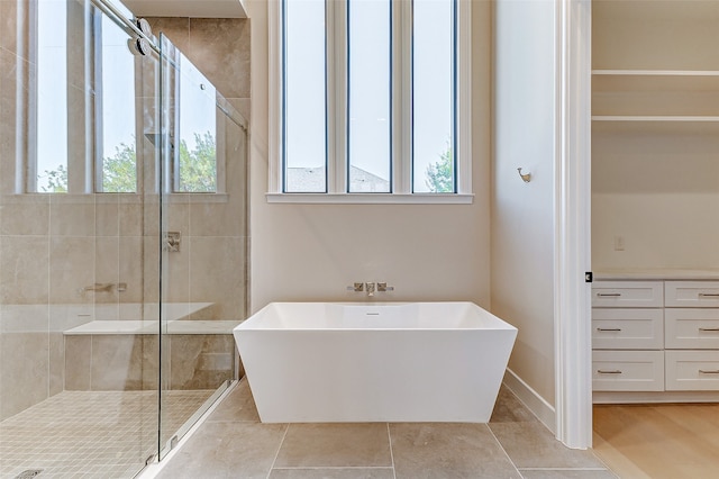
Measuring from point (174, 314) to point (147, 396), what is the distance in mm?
444

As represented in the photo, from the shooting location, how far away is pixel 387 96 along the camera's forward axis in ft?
10.1

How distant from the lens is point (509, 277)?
2664mm

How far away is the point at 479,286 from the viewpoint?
3.03m

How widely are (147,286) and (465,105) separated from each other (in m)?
2.59

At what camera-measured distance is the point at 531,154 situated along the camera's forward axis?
230 centimetres

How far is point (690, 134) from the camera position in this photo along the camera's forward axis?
2768 millimetres

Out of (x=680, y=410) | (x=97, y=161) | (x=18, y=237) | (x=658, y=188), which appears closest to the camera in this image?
(x=18, y=237)

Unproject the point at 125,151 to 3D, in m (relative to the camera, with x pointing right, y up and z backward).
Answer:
(-1.21, 0.46, -1.95)

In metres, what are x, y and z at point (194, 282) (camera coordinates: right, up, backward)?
(-1.02, -0.27, -2.34)

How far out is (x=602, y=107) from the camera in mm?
2721

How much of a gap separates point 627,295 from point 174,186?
9.21 ft

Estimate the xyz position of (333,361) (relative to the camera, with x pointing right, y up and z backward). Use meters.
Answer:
(-0.14, -0.67, -2.06)

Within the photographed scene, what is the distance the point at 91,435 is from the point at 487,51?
352 centimetres

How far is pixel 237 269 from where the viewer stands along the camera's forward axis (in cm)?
284

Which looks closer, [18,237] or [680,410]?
[18,237]

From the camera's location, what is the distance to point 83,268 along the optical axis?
72.9 inches

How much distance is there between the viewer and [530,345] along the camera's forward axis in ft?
7.61

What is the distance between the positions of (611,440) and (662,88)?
2363mm

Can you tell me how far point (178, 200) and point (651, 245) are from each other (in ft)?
10.7

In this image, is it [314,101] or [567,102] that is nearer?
[567,102]

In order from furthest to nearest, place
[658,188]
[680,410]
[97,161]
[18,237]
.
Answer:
[658,188], [680,410], [97,161], [18,237]

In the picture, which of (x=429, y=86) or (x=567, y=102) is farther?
(x=429, y=86)
